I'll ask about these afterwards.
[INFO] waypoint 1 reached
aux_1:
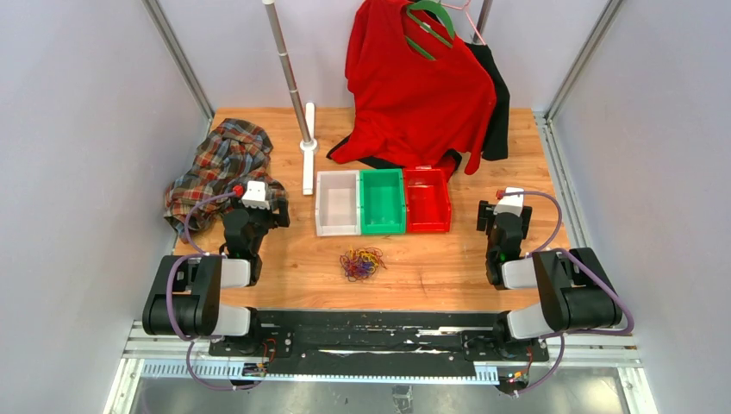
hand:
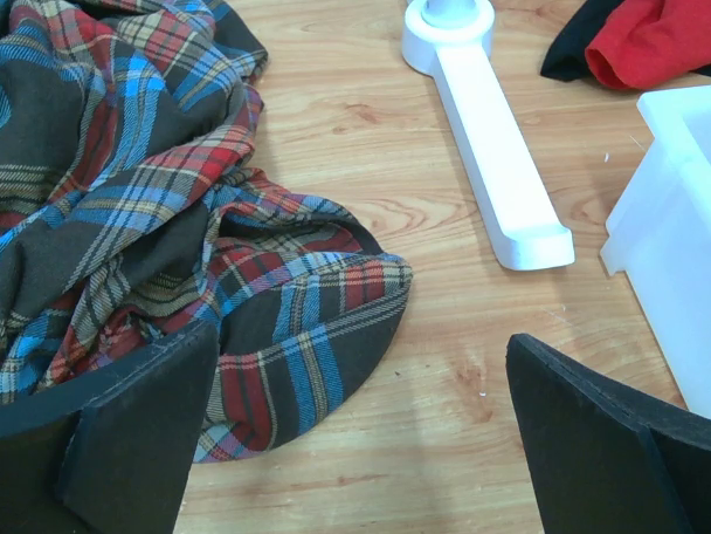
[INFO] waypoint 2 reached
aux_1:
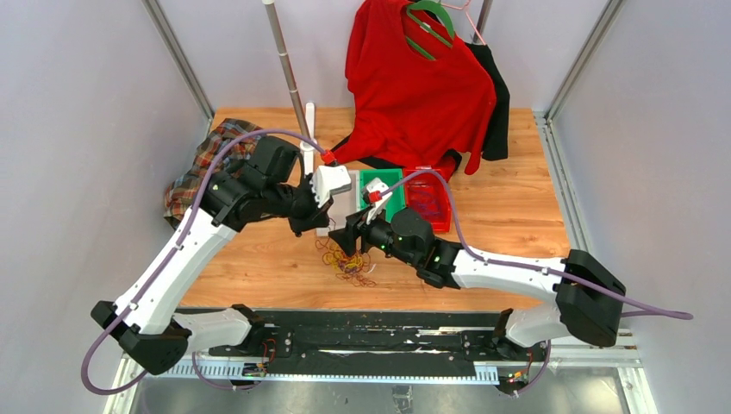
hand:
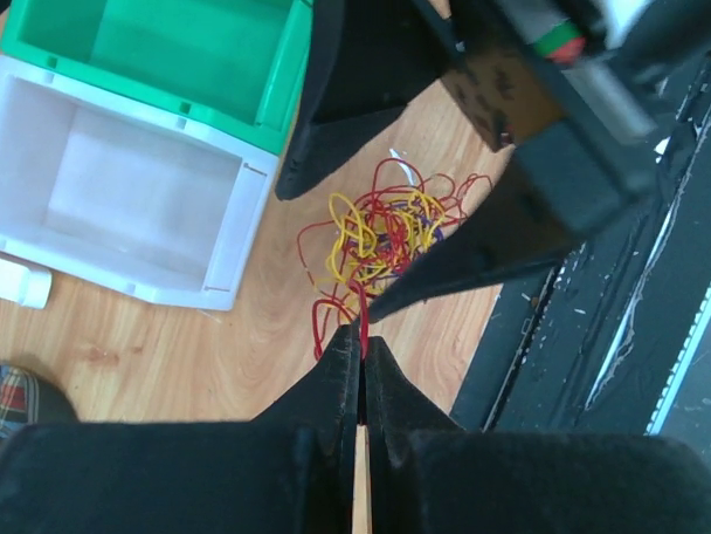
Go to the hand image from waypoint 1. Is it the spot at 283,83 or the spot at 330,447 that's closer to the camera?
spot at 330,447
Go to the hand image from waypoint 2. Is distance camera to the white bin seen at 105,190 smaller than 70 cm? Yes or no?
Yes
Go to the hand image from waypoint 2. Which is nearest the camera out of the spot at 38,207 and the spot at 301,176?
spot at 301,176
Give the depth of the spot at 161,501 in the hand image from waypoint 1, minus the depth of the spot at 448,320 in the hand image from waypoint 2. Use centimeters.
-29.6
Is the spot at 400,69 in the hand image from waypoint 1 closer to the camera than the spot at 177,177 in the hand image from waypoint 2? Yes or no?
Yes
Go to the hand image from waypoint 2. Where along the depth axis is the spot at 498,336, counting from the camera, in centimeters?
42.4
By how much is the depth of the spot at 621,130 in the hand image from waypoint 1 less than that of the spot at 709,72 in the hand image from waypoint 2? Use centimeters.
9.8
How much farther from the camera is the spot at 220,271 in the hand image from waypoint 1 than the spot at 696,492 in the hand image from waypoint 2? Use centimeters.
19.1
